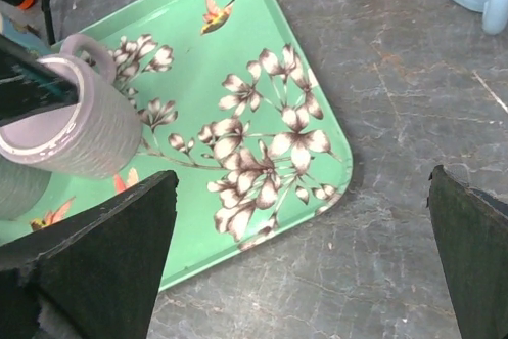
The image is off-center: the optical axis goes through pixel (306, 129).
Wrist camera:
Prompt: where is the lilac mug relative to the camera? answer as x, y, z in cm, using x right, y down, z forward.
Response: (-18.8, 0.9, 36.3)

